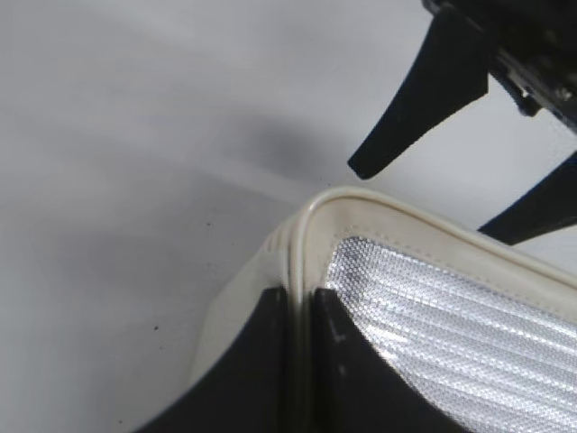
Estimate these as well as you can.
distance camera to the spot at 288,286	5 inches.
distance camera to the spot at 383,137	8 inches.
distance camera to the spot at 544,171	13 inches.
distance camera to the spot at 166,103	11 inches.
